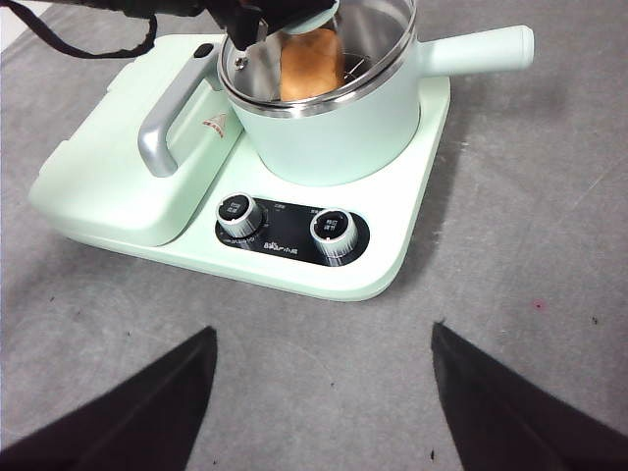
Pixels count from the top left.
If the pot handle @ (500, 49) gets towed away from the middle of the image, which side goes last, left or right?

Left.

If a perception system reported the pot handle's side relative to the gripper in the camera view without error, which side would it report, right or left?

Right.

